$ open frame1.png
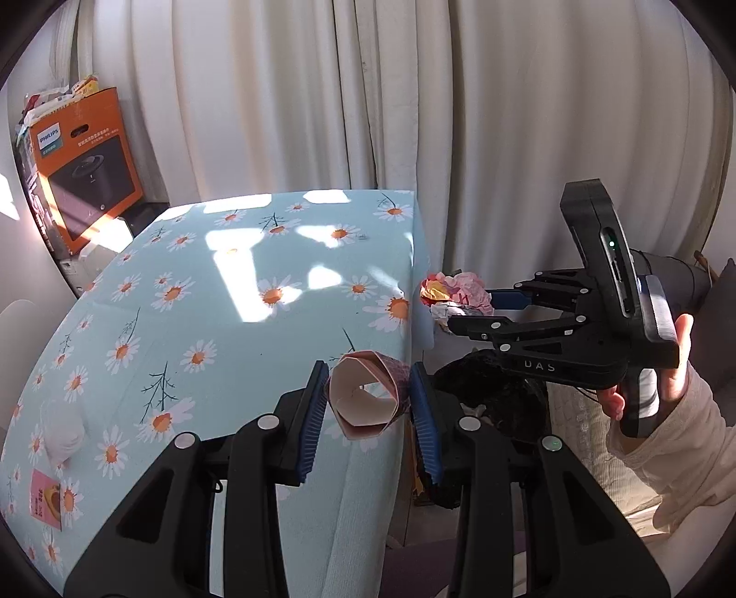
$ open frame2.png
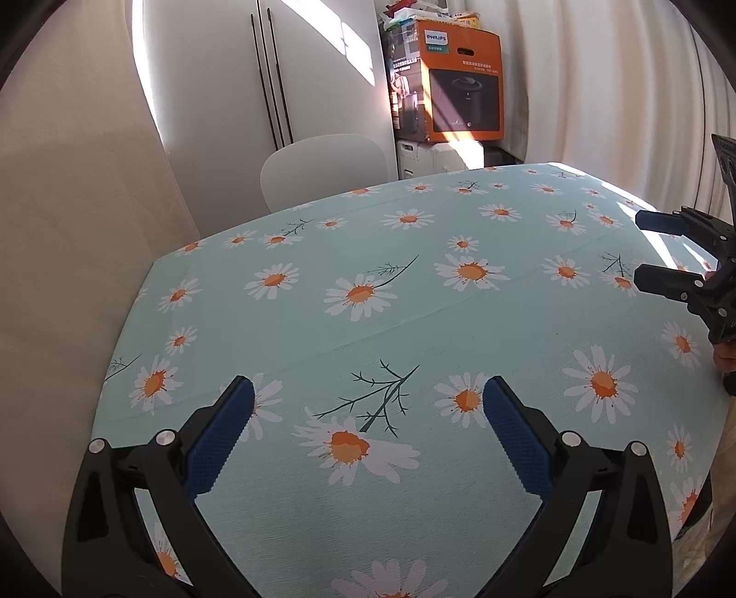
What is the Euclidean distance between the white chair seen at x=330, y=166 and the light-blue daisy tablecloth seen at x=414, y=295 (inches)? approximately 27.1 inches
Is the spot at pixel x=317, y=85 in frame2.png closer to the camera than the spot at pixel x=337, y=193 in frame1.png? no
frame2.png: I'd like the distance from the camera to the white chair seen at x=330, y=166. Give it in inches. approximately 30.7 inches
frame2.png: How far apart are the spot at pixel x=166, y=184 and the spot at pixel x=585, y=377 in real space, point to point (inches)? approximately 31.2 inches
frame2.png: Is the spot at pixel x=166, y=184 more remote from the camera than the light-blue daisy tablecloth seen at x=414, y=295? yes
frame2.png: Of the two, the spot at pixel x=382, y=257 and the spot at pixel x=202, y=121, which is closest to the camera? the spot at pixel x=382, y=257
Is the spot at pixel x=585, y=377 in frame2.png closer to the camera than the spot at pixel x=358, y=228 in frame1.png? yes
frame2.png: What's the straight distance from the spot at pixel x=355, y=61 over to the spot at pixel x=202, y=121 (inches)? approximately 26.2 inches
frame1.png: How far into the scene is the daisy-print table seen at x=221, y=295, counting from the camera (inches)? approximately 11.7 inches
